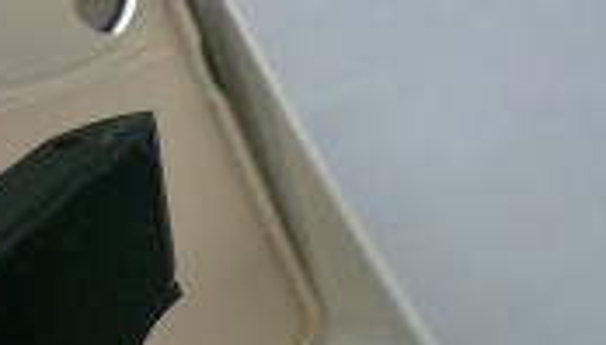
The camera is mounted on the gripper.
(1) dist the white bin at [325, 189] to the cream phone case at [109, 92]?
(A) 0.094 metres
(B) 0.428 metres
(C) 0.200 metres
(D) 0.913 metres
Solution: (A) 0.094 metres
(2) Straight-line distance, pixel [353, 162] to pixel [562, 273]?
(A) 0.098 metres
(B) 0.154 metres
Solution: (A) 0.098 metres
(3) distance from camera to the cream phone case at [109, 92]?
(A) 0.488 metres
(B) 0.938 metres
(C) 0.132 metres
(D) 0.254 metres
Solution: (D) 0.254 metres
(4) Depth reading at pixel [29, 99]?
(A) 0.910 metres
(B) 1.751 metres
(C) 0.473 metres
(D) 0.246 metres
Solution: (D) 0.246 metres
